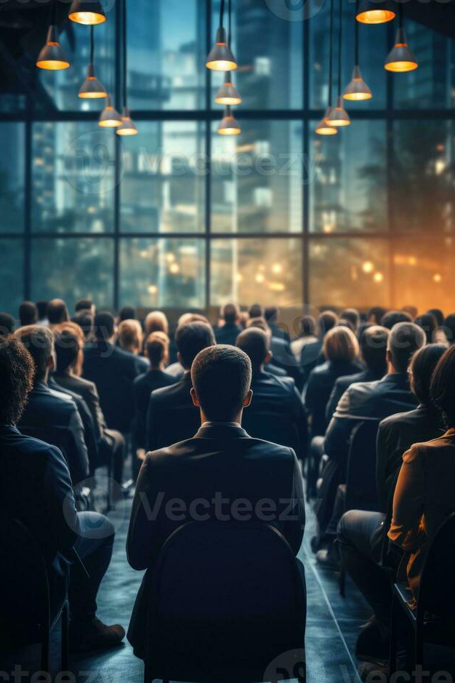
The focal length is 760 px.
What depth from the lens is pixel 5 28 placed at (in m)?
9.28

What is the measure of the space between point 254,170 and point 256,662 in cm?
1207

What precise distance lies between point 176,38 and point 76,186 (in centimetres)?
318

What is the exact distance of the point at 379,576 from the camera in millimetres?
3028

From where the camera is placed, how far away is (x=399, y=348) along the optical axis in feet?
12.1

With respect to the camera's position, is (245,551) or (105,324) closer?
(245,551)

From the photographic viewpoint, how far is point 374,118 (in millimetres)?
13245

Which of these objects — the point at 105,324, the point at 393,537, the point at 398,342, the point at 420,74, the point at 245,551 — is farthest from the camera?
the point at 420,74

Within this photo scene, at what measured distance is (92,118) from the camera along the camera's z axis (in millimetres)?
13366

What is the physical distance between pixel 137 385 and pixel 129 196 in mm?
8747

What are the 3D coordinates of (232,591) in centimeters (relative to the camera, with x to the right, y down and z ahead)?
(1, 65, 197)

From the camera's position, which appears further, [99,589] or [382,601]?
[99,589]

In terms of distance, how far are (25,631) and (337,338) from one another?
337cm

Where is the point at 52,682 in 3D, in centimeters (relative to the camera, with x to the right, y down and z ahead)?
(-68, 133, 296)

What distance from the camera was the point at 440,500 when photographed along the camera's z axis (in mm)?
2343

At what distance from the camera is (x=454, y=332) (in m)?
6.94

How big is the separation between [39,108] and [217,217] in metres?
3.65

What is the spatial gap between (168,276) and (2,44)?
501cm

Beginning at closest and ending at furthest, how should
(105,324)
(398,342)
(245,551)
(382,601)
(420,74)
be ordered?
(245,551) → (382,601) → (398,342) → (105,324) → (420,74)

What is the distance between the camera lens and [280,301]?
44.4ft

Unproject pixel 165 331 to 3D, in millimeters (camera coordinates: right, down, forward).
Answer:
(-520, -85, 6374)

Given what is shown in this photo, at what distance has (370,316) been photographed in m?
8.86

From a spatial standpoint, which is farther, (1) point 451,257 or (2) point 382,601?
(1) point 451,257
